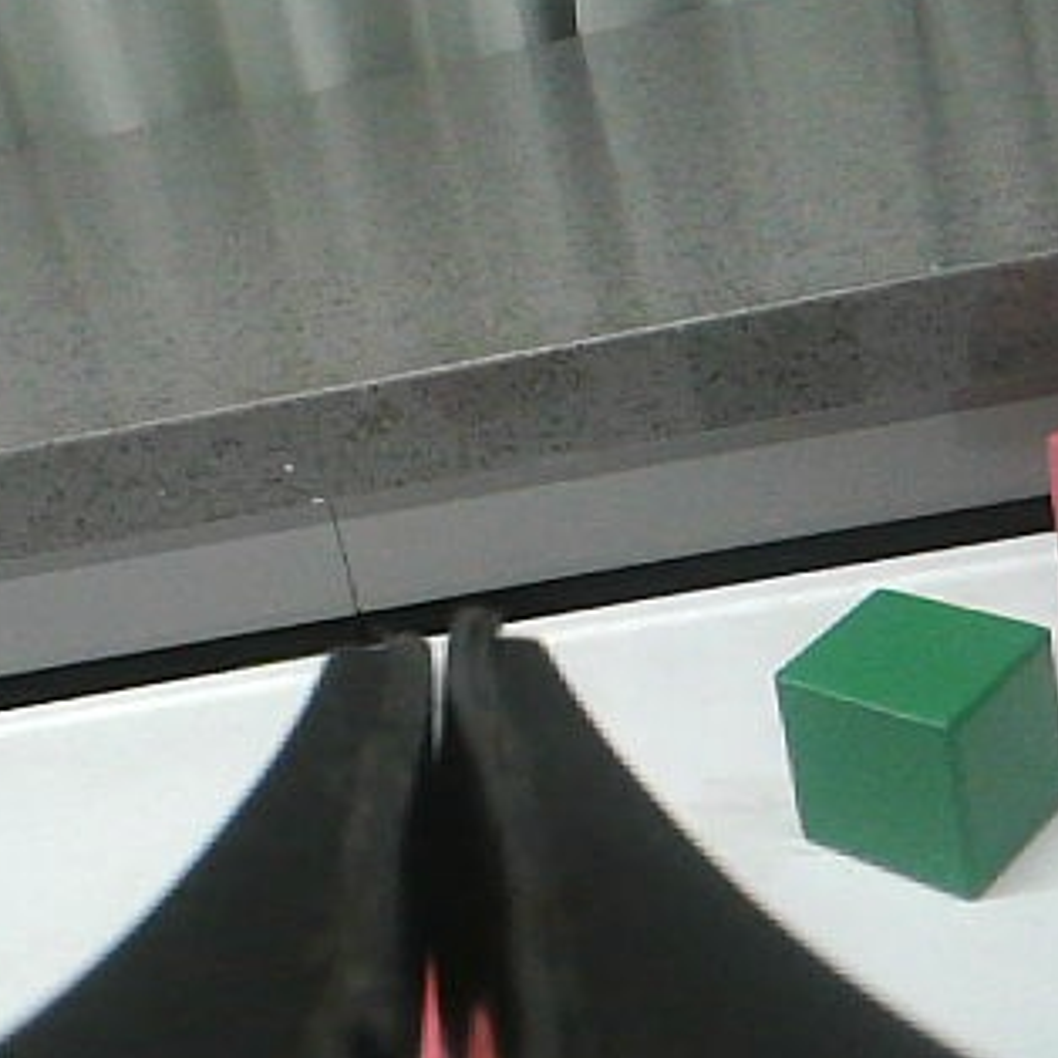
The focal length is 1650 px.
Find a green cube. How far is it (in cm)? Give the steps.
Pixel: (921, 709)
Edges: (888, 866), (953, 608)
Span in pixels = sqrt((953 - 888)**2 + (866 - 608)**2) = 266 px
Physical span ~ 6.6 cm
Depth = focal length * physical span / span in pixels = 1650 * 6.6 / 266 = 40.9 cm
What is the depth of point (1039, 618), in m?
0.50
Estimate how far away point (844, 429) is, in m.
0.54
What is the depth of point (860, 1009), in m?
0.07
